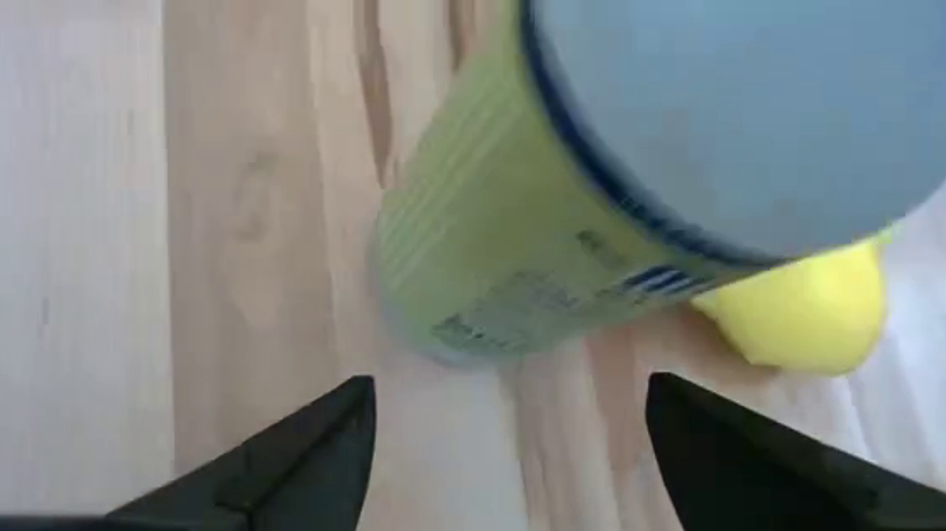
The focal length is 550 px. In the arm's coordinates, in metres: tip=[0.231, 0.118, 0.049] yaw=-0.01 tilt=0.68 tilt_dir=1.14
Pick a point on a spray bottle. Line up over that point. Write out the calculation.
Spray bottle: pixel (608, 188)
Going straight down, the gripper lands at: (438, 414)
Error right in the picture ≈ -0.005 m (measured parallel to the ground, though from here the point appears right of the landing spot)
Error up in the picture ≈ 0.025 m
Picture right, in the arm's axes = (cos(yaw), sin(yaw)) = (cos(-0.01), sin(-0.01)) = (1.000, -0.010)
Picture up, in the arm's axes = (-sin(yaw), cos(yaw)) = (0.010, 1.000)
Move = error right * picture right + error up * picture up = -0.005 * (1.000, -0.010) + 0.025 * (0.010, 1.000) = (-0.005, 0.025) m
Target = tip + move = (0.231, 0.118) + (-0.005, 0.025) = (0.226, 0.143) m
Distance to move = sqrt((-0.005)^2 + 0.025^2) = 0.025 m
Lined up already (within 0.02 m)? 0.025 >= 0.02, so no
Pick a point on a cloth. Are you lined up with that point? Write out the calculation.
Cloth: pixel (803, 308)
Going straight down, the gripper lands at: (438, 414)
Error right in the picture ≈ 0.124 m
Error up in the picture ≈ 0.037 m
Picture right, in the arm's axes = (cos(yaw), sin(yaw)) = (cos(-0.01), sin(-0.01)) = (1.000, -0.010)
Picture up, in the arm's axes = (-sin(yaw), cos(yaw)) = (0.010, 1.000)
Move = error right * picture right + error up * picture up = 0.124 * (1.000, -0.010) + 0.037 * (0.010, 1.000) = (0.124, 0.036) m
Target = tip + move = (0.231, 0.118) + (0.124, 0.036) = (0.355, 0.154) m
Distance to move = sqrt(0.124^2 + 0.036^2) = 0.129 m
Lined up (within 0.02 m)? 0.129 >= 0.02, so no
